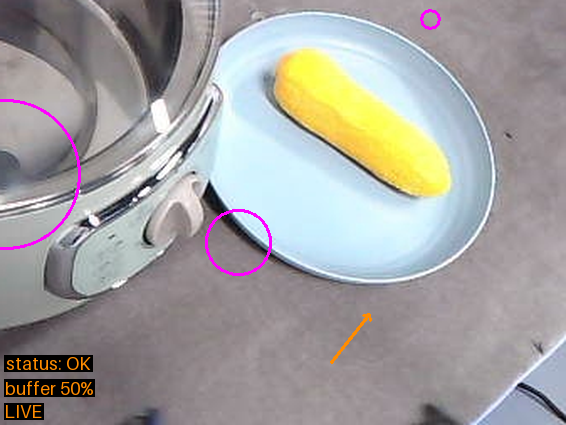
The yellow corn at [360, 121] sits 48.7 centimetres from the camera.
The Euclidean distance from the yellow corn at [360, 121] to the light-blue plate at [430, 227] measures 8.2 centimetres.
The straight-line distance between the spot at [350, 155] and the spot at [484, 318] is 13.6 centimetres.
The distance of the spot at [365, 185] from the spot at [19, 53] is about 22.2 centimetres.
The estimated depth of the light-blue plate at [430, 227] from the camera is 49.5 centimetres.
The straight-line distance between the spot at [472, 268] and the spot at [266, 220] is 14.0 centimetres.
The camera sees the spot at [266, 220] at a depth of 46.7 centimetres.
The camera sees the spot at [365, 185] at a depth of 49.8 centimetres.
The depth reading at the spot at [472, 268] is 49.3 centimetres.
